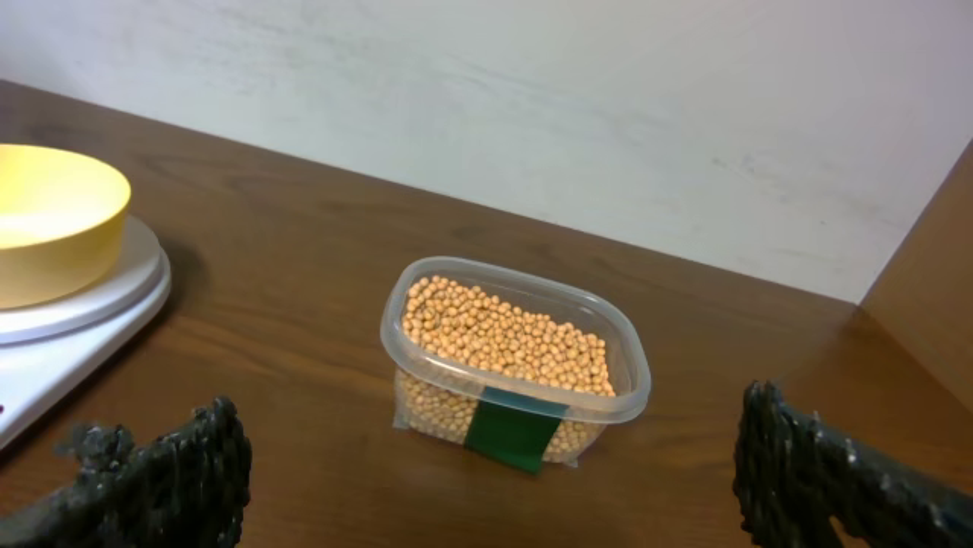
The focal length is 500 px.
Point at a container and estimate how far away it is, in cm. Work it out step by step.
Position in the image: (437, 378)
Edge pixels: (381, 330), (646, 397)
Size in the image = sqrt((646 - 381)**2 + (397 - 330)**2) = 273 px
Real size ~ 14.7 cm
Depth = focal length * real size / size in the image = 500 * 14.7 / 273 = 26.9 cm
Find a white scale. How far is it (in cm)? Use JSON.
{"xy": [63, 335], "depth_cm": 26.4}
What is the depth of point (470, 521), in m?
0.258
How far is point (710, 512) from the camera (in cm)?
30.1
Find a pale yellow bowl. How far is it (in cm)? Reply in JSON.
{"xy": [66, 192], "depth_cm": 30.3}
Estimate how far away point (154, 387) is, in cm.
28.2
